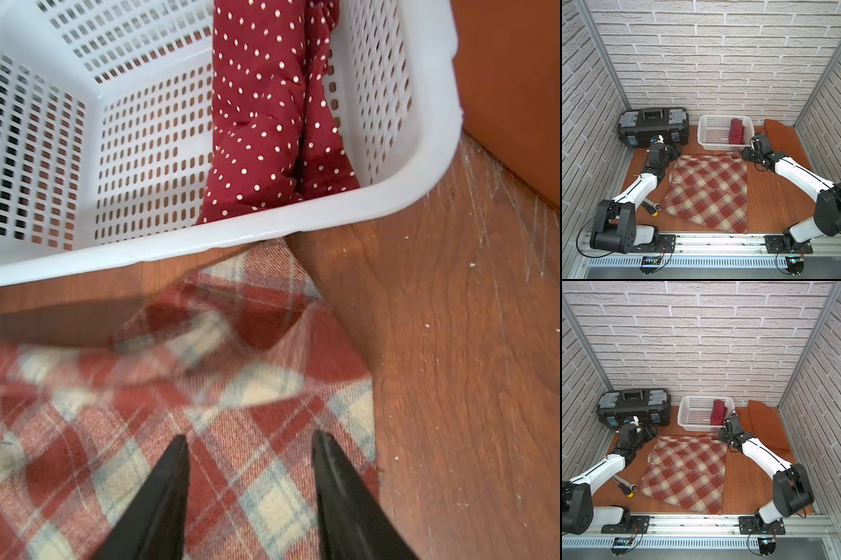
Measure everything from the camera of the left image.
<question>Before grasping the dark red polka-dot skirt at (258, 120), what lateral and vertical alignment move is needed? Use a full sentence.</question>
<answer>To point right at the dark red polka-dot skirt at (258, 120), I need to shift 0.3 cm left and 8.2 cm up.</answer>
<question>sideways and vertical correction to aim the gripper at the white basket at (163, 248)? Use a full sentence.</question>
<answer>Along its own axes, the gripper should go toward the white basket at (163, 248) by 5.5 cm left and 2.4 cm up.</answer>
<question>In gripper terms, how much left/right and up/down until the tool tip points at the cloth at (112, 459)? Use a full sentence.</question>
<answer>Pointing the fingers straight at the cloth at (112, 459) calls for a shift of 13.0 cm left and 16.5 cm down.</answer>
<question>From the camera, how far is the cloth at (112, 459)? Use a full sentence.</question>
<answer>The cloth at (112, 459) has a depth from the camera of 27.2 cm.</answer>
